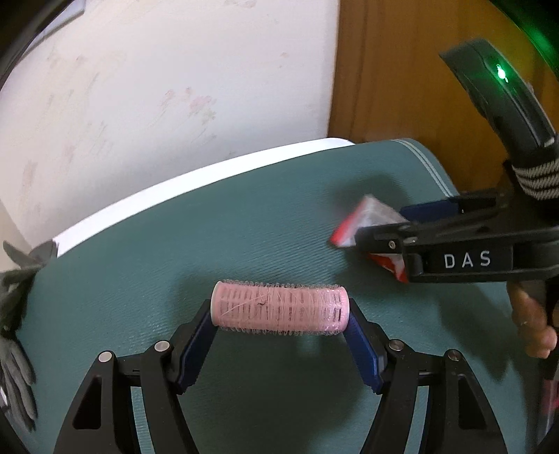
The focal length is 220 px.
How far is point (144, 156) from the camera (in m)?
0.29
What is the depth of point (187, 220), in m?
0.17
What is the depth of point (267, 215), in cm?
17.3
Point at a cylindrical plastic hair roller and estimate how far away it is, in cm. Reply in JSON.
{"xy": [241, 306], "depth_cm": 9.9}
